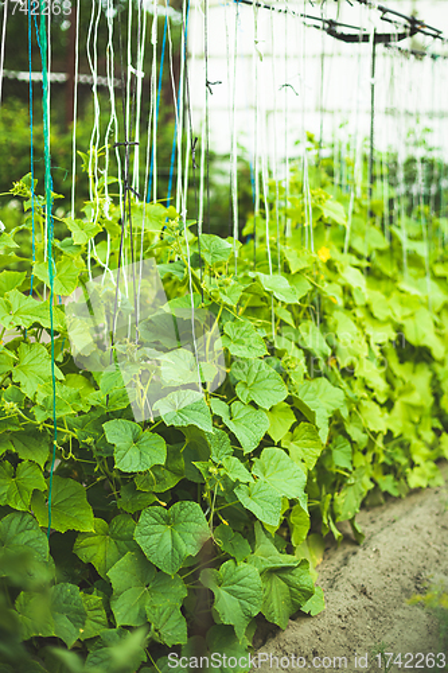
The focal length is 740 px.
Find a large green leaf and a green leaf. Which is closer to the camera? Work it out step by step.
Large green leaf: at (280, 579), depth ≈ 117.7 cm
Green leaf: at (143, 591), depth ≈ 105.2 cm
Comparison: 105.2 < 117.7
Answer: green leaf
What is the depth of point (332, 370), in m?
1.49
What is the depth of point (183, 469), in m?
1.11
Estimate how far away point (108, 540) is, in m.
1.09
